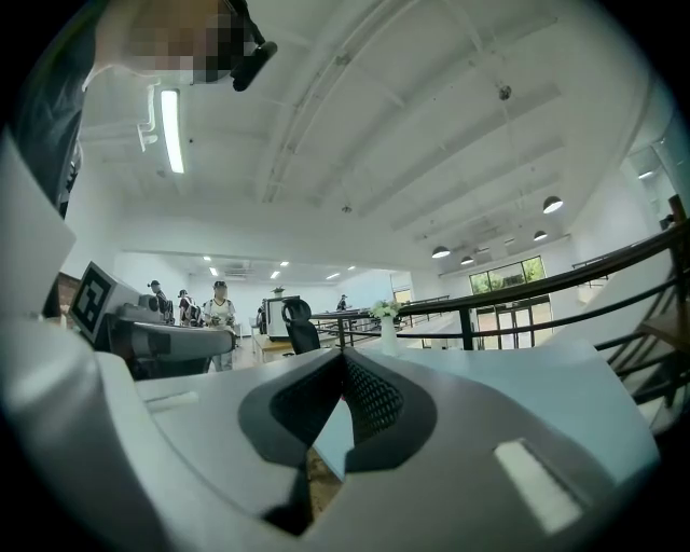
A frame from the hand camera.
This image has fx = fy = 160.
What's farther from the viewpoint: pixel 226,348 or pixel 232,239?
pixel 232,239
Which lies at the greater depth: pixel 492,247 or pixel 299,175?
pixel 492,247
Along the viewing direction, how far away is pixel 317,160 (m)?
roughly 2.63 metres
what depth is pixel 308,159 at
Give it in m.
roughly 2.57 metres
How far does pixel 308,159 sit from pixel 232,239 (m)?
roughly 2.09 metres
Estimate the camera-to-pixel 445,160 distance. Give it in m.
roughly 2.64 metres
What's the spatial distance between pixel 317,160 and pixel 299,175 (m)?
roughly 0.50 metres
